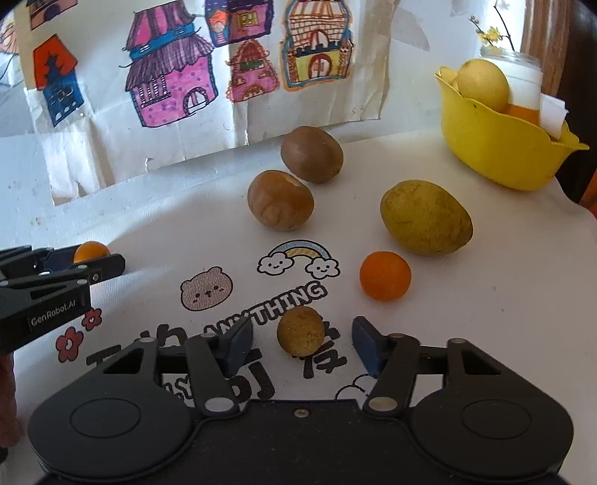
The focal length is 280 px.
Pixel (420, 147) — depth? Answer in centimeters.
roughly 31.5 cm

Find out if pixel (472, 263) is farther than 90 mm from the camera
yes

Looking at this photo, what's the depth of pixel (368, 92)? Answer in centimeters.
roughly 28.0 cm

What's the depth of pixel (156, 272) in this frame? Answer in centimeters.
roughly 19.8 cm

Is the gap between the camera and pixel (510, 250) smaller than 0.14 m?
no

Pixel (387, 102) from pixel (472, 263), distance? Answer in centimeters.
roughly 23.0 cm

